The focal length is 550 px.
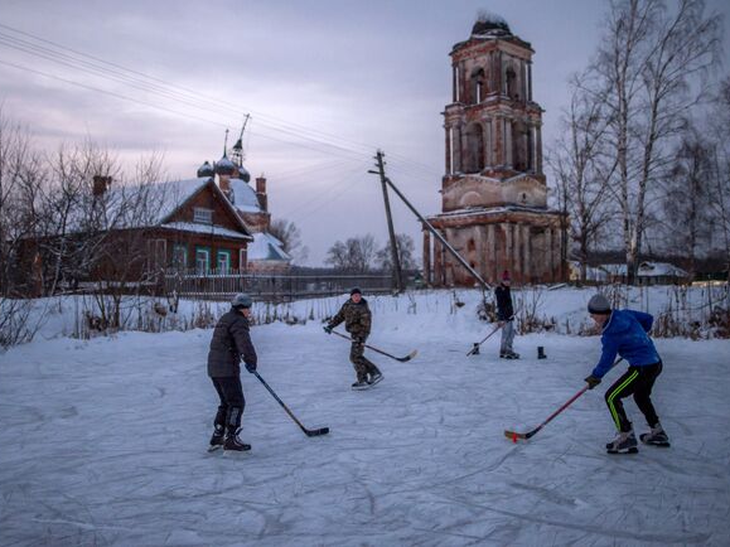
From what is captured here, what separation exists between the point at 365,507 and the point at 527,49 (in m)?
35.0

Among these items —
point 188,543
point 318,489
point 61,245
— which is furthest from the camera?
point 61,245

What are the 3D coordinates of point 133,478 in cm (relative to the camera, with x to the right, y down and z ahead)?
(-193, 171, 444)

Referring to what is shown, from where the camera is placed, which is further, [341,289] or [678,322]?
[341,289]

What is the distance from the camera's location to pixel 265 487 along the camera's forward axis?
4.30m

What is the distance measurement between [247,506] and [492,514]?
5.61 ft

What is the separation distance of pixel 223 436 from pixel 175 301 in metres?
12.8

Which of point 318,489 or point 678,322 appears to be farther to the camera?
point 678,322

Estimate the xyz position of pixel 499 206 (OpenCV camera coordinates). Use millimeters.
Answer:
(7378, -3715, 30991)

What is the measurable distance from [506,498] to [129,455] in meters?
3.40

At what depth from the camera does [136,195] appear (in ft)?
53.3

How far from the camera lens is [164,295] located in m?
19.1

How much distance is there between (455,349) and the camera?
1390cm

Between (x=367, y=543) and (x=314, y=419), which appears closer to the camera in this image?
(x=367, y=543)

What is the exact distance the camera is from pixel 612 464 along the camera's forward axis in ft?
16.3

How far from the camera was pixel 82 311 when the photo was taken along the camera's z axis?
14957mm

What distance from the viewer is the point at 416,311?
762 inches

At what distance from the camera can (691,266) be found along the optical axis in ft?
73.0

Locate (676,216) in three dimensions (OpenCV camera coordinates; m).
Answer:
(12.54, -2.32, 23.30)

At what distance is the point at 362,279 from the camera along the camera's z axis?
2675 centimetres

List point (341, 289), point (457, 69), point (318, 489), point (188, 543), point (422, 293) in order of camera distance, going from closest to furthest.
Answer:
point (188, 543) → point (318, 489) → point (422, 293) → point (341, 289) → point (457, 69)

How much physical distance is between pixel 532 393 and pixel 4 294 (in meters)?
11.3

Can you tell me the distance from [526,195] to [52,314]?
25901mm
